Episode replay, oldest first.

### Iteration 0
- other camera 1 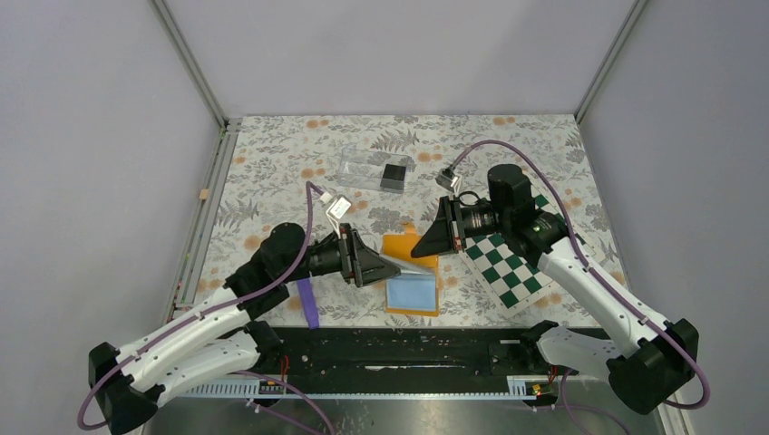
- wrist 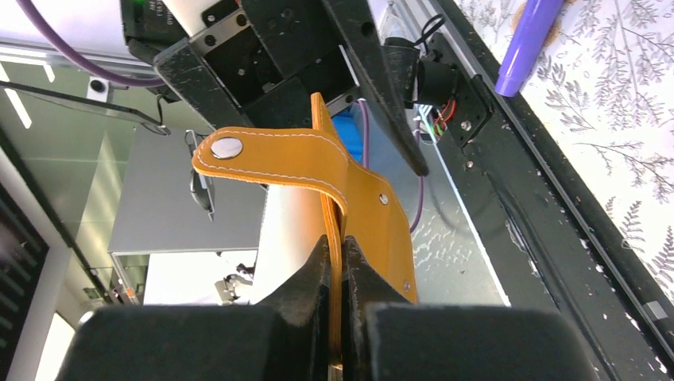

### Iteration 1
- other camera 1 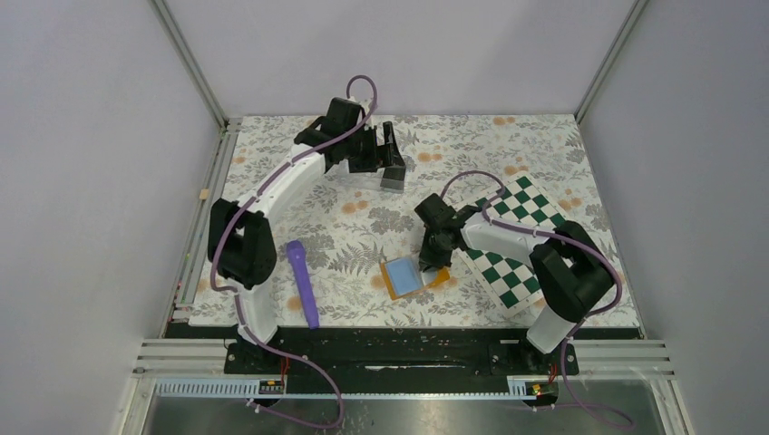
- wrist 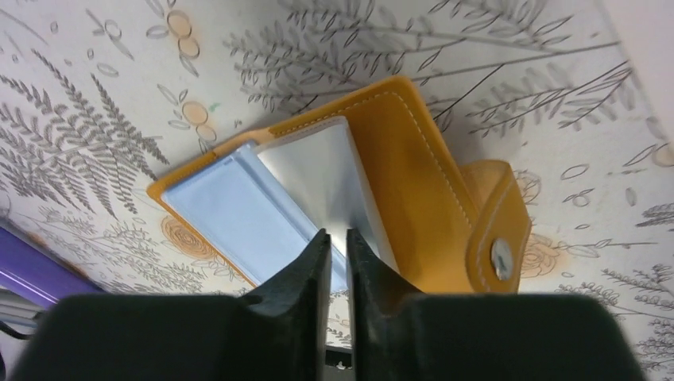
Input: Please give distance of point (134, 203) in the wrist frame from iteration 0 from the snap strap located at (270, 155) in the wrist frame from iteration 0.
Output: Around 263.5 cm
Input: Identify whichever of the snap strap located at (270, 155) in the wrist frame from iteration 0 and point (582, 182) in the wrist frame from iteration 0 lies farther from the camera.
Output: Point (582, 182) in the wrist frame from iteration 0
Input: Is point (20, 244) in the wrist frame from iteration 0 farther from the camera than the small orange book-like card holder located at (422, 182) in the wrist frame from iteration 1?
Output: Yep
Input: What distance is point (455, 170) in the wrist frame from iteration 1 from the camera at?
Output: Around 11.7 cm
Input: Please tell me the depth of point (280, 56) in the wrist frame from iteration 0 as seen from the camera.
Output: Around 19.7 cm
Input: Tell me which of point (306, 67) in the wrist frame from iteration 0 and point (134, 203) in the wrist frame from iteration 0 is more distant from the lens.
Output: Point (134, 203) in the wrist frame from iteration 0
